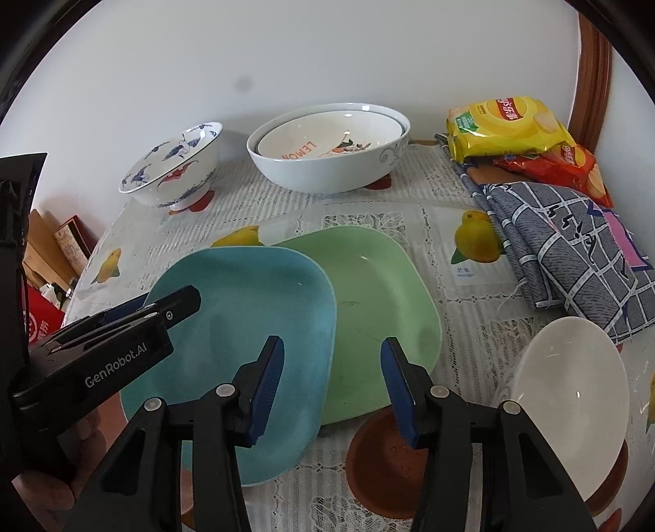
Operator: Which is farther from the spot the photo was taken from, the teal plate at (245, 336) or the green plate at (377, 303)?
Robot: The green plate
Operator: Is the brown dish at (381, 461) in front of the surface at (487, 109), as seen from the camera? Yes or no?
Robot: Yes
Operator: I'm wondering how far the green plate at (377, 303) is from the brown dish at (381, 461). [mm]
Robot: 116 millimeters
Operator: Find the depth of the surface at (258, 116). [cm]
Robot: 33.9 centimeters
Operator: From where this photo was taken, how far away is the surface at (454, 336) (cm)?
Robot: 17.0 centimeters
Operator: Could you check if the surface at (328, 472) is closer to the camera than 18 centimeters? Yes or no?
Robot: Yes
